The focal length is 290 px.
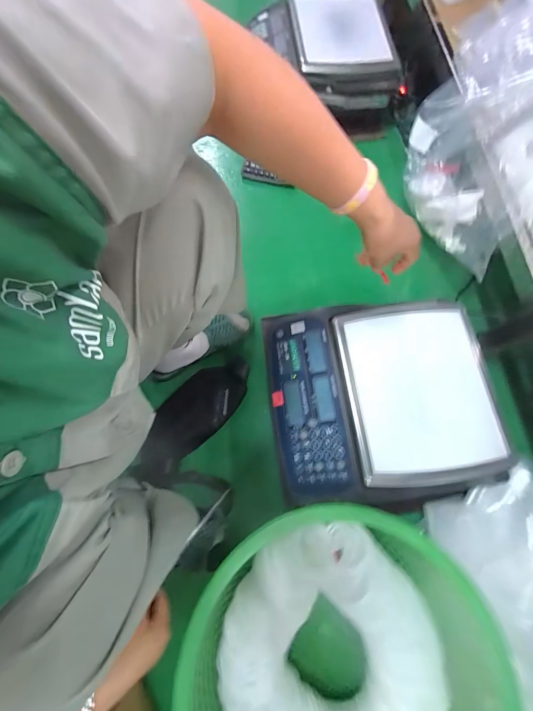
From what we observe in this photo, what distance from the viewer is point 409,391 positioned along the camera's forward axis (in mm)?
492

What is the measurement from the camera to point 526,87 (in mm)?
469

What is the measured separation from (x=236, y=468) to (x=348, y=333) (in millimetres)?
364

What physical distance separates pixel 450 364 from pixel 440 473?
0.597ft

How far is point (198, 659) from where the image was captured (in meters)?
0.407

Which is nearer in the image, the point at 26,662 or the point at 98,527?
the point at 26,662

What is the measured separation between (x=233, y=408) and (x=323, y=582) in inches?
11.77

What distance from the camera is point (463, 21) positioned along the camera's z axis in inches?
27.24

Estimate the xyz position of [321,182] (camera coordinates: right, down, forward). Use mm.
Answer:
(54, -169, 280)

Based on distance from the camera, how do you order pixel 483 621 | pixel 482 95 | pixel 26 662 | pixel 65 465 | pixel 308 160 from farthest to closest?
pixel 482 95, pixel 483 621, pixel 308 160, pixel 65 465, pixel 26 662

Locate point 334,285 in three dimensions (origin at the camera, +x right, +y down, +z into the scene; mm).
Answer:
(204, -209, 851)

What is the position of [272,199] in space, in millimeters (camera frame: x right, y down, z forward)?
(16, -431, 791)

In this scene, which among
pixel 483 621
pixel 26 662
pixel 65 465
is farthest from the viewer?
pixel 483 621

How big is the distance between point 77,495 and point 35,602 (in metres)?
0.060

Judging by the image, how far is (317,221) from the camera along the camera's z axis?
794mm

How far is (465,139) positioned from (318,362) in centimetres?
52.4

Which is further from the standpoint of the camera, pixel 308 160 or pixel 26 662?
pixel 308 160

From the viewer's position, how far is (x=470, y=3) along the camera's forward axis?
0.698m

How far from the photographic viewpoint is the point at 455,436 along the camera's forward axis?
0.457 metres

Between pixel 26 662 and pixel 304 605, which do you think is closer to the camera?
pixel 26 662

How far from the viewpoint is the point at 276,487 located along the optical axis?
549mm

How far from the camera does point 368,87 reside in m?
0.723

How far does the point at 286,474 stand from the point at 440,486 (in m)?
0.260
